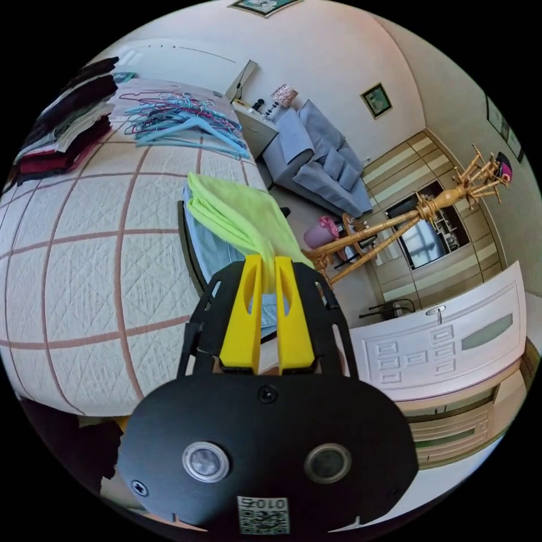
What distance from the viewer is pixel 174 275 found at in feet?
0.778

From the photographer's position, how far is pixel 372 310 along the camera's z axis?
2057 mm

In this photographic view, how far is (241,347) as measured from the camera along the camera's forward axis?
0.064 m

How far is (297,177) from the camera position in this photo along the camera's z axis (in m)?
1.295

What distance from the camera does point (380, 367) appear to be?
109.5 cm

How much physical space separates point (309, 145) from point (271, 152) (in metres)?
0.475

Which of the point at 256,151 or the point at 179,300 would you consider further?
the point at 256,151

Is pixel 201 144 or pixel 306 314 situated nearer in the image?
pixel 306 314

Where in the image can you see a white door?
[440,344]

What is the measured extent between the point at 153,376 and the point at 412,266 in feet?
10.296

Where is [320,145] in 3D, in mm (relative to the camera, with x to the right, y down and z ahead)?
(597, -1573, 1480)

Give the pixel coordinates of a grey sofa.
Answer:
(316,158)

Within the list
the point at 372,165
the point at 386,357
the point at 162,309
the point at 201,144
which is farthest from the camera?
the point at 372,165

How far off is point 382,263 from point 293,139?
2.364 metres

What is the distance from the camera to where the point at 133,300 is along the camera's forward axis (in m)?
0.183

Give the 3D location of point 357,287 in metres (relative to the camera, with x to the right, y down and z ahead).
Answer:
(1.210, 0.158, 2.047)

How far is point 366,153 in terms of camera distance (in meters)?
1.946

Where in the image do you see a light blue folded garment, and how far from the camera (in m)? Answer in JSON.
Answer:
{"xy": [206, 248], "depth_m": 0.252}

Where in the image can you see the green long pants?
(237,217)

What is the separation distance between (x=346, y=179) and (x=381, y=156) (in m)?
1.203

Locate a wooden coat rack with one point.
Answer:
(418,217)

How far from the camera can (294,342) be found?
2.62 inches
